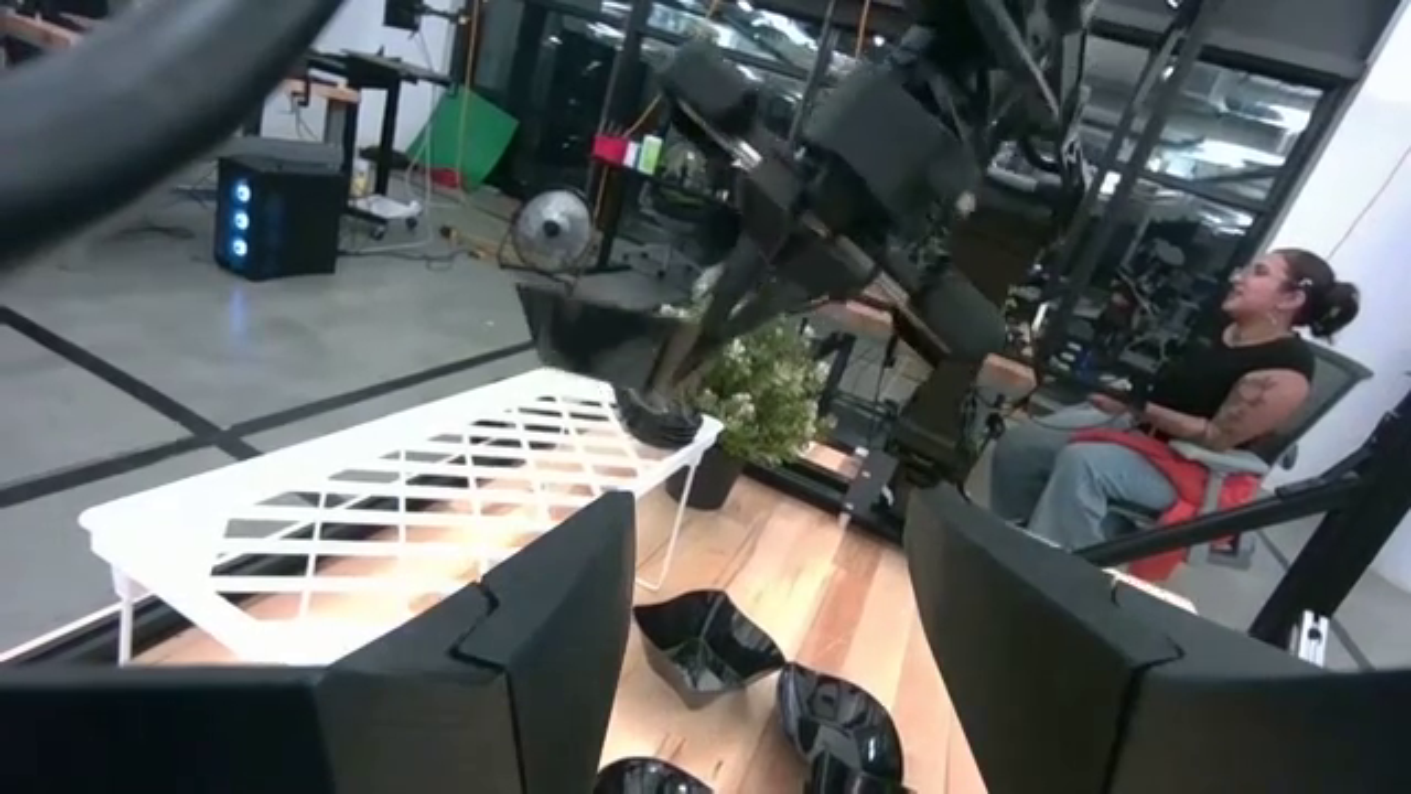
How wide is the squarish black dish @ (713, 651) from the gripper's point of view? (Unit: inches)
Somewhere near 3.0 in.

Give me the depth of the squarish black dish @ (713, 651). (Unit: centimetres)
It's 49.6 cm away.

